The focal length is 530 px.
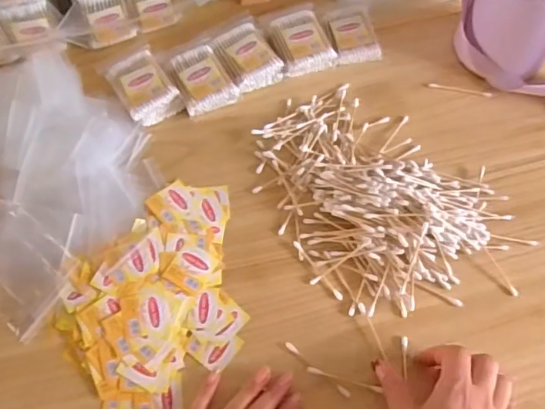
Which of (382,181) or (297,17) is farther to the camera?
(297,17)

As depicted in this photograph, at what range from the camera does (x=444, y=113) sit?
603 millimetres

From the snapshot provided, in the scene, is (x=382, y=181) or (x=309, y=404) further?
(x=382, y=181)

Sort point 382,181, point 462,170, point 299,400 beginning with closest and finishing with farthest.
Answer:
point 299,400, point 382,181, point 462,170

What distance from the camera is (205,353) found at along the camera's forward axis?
48.8cm

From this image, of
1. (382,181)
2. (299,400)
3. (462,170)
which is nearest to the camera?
(299,400)

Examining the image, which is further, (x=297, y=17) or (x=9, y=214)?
(x=297, y=17)

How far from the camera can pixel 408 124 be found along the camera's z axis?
593 mm

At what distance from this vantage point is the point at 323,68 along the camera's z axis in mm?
618

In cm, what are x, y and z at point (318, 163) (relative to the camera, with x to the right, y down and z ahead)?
(4.7, -4.3, 54.9)

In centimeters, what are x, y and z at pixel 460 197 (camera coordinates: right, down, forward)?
(19.3, -0.7, 55.1)

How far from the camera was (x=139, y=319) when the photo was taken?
0.489m

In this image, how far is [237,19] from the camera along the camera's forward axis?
0.620 meters

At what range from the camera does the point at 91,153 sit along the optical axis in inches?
21.31

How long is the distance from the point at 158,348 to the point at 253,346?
86 millimetres

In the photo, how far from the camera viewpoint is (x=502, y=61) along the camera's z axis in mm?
583

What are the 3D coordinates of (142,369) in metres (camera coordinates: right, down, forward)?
(-0.116, 0.147, 0.477)

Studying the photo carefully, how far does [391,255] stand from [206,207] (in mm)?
190

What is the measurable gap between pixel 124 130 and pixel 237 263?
0.622ft

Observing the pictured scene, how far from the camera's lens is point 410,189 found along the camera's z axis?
1.704 feet

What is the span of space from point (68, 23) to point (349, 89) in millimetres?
325

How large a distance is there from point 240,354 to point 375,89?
1.081 ft

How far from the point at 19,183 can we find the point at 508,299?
0.494 meters
